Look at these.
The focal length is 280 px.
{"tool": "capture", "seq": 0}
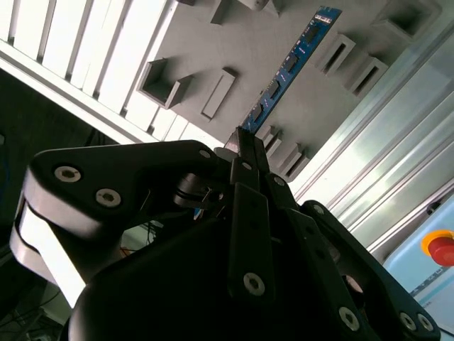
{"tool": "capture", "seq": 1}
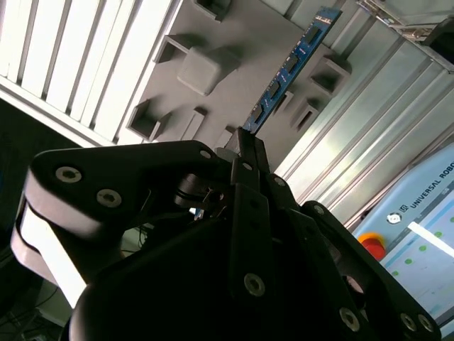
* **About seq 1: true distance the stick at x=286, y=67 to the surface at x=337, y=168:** 9.8 inches.
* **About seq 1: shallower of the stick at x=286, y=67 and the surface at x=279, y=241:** The surface at x=279, y=241.
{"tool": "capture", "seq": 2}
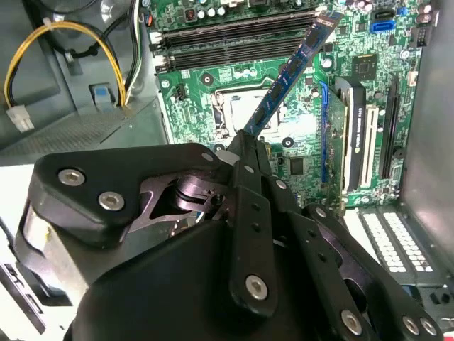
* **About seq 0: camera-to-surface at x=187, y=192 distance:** 4.3 inches.
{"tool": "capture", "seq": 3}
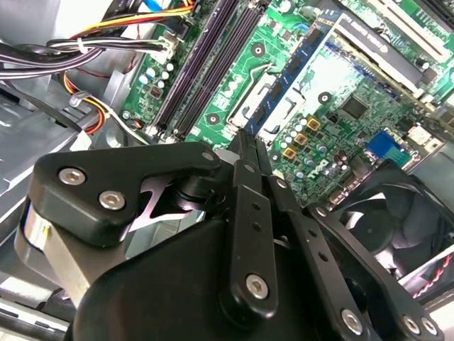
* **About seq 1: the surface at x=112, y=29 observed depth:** 13.6 inches.
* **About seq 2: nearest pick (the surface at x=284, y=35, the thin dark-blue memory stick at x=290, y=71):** The thin dark-blue memory stick at x=290, y=71.
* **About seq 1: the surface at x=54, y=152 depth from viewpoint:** 3.1 inches.
